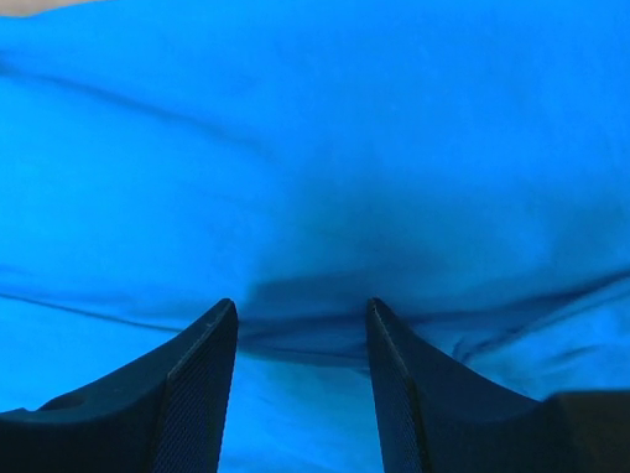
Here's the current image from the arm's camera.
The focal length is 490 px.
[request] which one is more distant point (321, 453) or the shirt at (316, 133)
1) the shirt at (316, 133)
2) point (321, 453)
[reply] 2) point (321, 453)
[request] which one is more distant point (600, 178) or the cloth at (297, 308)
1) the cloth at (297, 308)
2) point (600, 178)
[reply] 1) the cloth at (297, 308)
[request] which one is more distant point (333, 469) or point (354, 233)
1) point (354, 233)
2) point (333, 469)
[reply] 2) point (333, 469)
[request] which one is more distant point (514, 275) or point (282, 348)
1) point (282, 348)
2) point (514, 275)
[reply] 1) point (282, 348)
